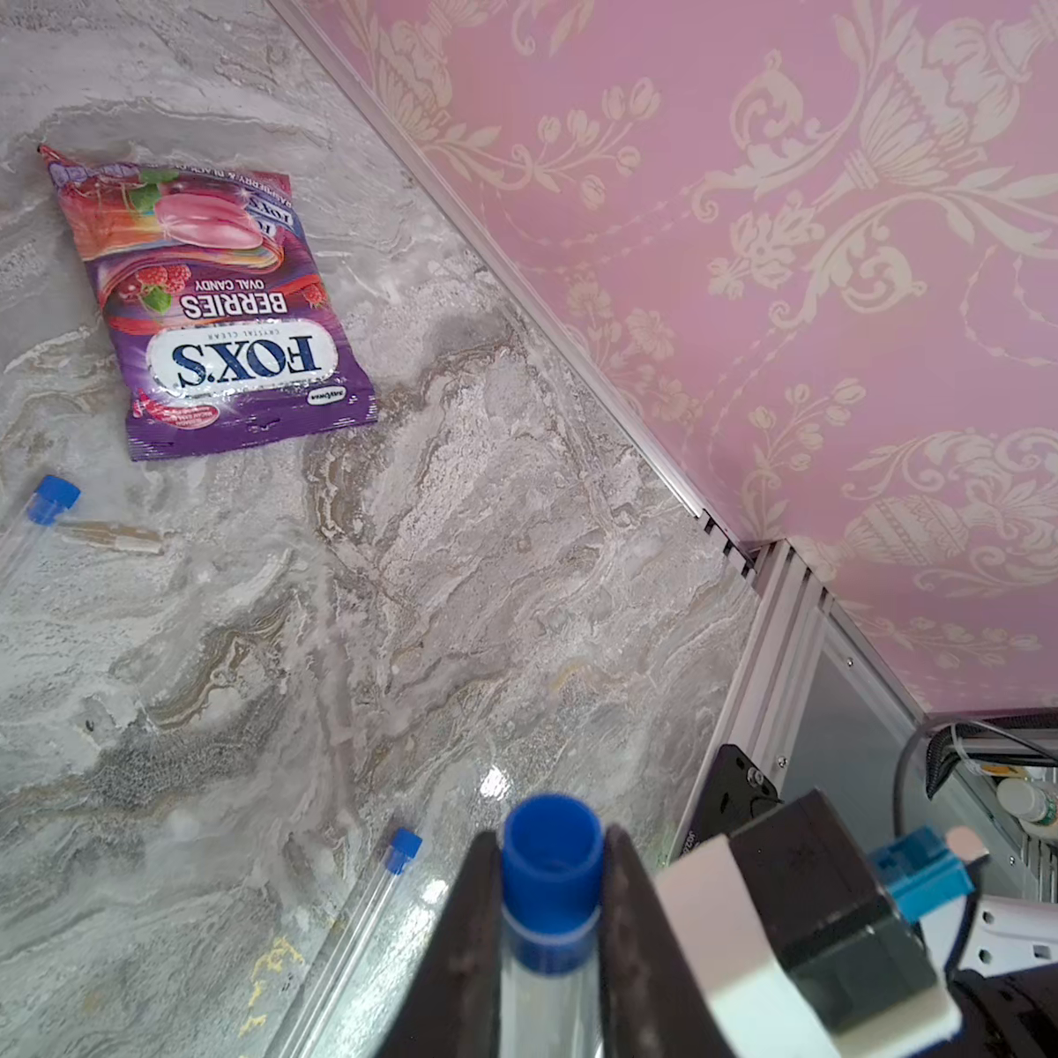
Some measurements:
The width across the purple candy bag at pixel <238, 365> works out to 115 millimetres.
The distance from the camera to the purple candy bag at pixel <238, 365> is 327 millimetres.
